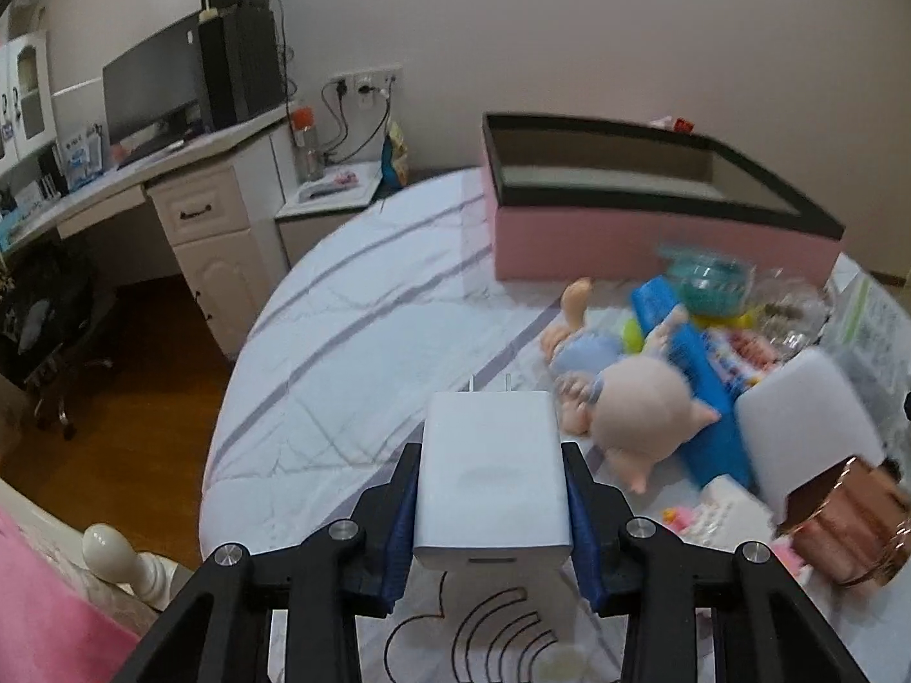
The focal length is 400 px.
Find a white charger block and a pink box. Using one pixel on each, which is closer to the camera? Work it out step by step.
White charger block: at (491, 475), depth ≈ 9.8 cm
Pink box: at (580, 196), depth ≈ 19.8 cm
Depths: 9.8 < 19.8
Closer: white charger block
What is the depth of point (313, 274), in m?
0.23
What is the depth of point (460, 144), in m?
1.26
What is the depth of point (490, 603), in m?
0.10
